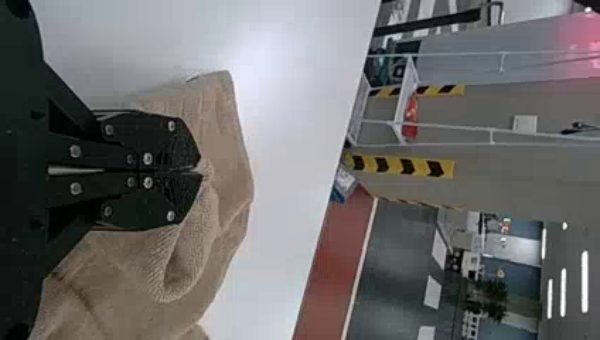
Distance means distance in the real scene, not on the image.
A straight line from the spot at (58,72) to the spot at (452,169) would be 2.13 m long.
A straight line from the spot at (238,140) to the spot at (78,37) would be 0.17 m long.
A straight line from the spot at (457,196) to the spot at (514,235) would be 11.98 m long.
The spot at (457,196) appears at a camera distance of 2.34 m.
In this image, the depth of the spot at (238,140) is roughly 0.36 m.
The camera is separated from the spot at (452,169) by 2.02 m.
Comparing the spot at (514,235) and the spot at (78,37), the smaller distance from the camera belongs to the spot at (78,37).
